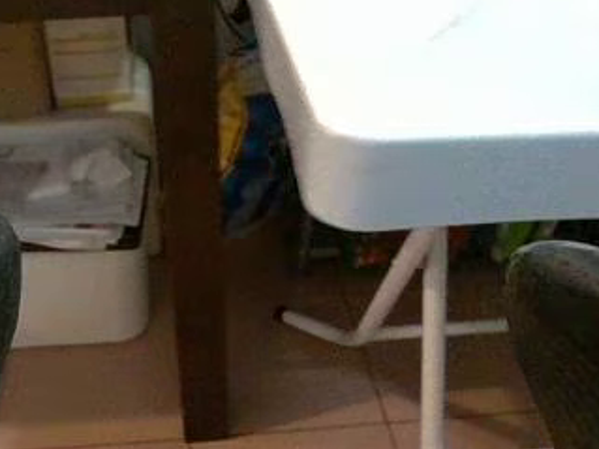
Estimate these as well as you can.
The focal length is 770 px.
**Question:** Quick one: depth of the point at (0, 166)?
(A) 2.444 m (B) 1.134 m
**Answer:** (B)

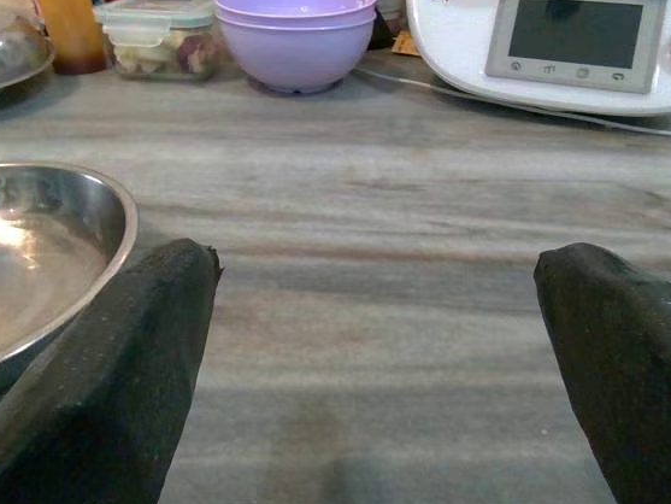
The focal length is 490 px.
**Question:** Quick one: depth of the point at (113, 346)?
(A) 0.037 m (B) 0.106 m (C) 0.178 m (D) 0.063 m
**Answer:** (D)

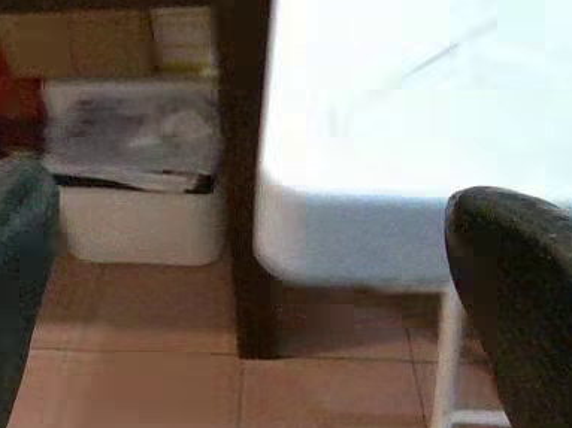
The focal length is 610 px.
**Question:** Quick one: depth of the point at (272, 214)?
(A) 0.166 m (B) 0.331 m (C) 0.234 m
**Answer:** (C)

